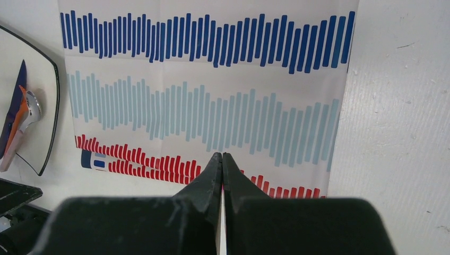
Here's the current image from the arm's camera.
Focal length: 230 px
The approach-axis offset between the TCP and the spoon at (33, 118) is 18.8 cm.
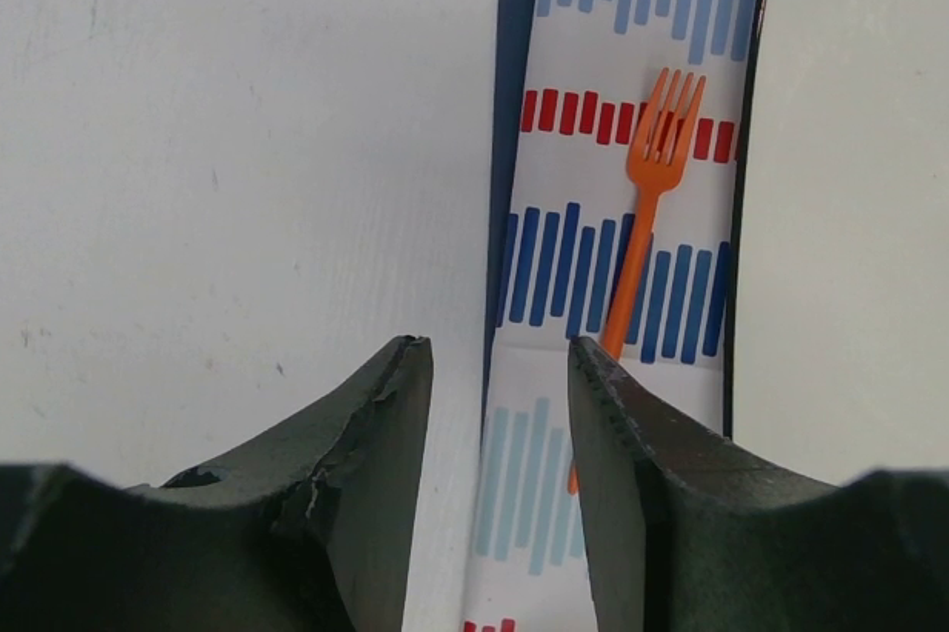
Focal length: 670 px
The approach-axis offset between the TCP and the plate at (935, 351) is 5.8 cm.
